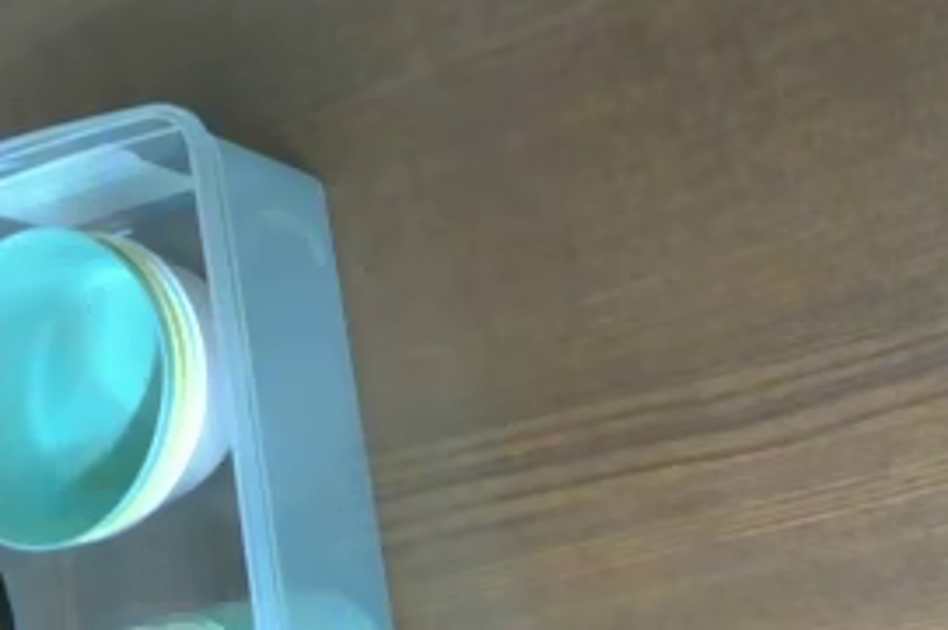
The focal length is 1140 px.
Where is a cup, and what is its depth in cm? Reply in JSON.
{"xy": [75, 432], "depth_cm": 47.3}
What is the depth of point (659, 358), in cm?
41.7
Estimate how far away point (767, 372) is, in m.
0.402
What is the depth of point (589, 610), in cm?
41.1
